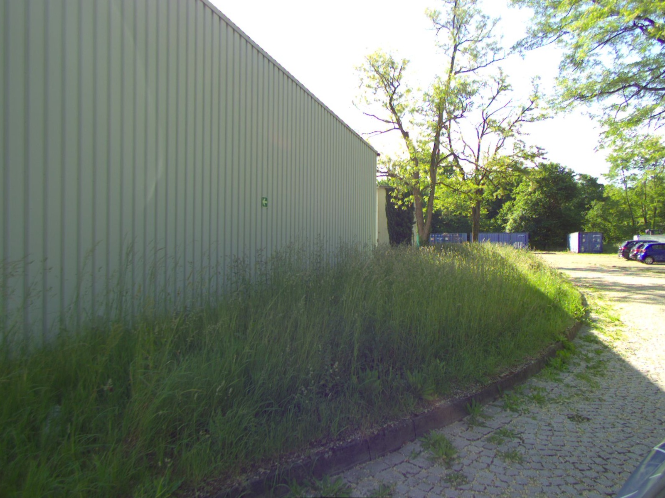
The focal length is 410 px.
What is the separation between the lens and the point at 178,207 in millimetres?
6192

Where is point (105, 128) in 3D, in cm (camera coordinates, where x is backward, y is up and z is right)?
(-507, 143, -279)

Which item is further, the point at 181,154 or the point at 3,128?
the point at 181,154

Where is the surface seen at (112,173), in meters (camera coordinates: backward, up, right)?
(-5.19, 0.92, -2.76)

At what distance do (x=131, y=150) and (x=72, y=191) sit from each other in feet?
3.18

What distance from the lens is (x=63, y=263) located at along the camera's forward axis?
4706 millimetres

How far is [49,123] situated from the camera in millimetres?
4480

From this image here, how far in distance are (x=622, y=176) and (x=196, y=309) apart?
69.8 metres

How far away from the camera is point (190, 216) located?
642 cm

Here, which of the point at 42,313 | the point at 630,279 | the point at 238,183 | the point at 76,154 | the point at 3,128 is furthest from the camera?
the point at 630,279

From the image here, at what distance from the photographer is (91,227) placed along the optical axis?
4.96 metres

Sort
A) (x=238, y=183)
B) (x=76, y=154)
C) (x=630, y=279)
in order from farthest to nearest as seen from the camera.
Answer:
1. (x=630, y=279)
2. (x=238, y=183)
3. (x=76, y=154)

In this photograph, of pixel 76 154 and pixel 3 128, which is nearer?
pixel 3 128

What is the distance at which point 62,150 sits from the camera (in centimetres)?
463

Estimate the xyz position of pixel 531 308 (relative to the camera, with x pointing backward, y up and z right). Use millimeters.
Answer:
(-6801, -943, 3281)

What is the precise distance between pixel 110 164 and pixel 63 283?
153 centimetres

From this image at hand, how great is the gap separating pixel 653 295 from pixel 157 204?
525 inches

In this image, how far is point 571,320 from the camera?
7345 mm

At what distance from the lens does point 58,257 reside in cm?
459

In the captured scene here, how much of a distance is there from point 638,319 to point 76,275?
32.3ft

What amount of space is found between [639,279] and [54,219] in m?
19.9

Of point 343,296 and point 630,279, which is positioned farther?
point 630,279

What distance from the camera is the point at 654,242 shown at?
2877cm
